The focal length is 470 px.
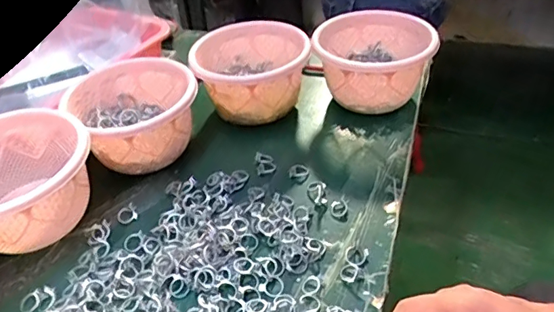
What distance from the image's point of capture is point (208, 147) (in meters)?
0.572

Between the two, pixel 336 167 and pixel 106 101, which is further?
pixel 106 101

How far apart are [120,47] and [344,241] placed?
0.417 meters

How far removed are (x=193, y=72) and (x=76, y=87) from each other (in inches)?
5.09

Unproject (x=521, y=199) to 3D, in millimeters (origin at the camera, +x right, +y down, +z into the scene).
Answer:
(682, 120, 1310)

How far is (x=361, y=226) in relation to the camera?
0.453 meters

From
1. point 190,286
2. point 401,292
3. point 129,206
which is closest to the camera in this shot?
point 190,286

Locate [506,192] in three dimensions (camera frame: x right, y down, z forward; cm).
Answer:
(64.3, 10.2, 131.9)

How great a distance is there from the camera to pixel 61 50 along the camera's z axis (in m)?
0.669

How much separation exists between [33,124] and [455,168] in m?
1.174

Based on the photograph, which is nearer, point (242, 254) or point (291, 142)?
point (242, 254)

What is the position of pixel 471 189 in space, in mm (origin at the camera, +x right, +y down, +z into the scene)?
(571, 99, 1384)

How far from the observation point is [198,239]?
0.441 meters

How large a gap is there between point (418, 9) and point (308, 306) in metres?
0.831

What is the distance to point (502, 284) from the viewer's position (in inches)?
48.93

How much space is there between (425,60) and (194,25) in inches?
54.72

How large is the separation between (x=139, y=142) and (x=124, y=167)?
1.86 inches

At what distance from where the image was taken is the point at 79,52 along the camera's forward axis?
72.4 cm

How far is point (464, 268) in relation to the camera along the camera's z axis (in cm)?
126.1

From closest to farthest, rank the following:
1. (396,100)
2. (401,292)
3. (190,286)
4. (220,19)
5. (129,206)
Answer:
1. (190,286)
2. (129,206)
3. (396,100)
4. (401,292)
5. (220,19)

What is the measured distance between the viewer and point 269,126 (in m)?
0.594

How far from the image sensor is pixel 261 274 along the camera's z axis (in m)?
0.419

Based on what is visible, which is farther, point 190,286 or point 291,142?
point 291,142
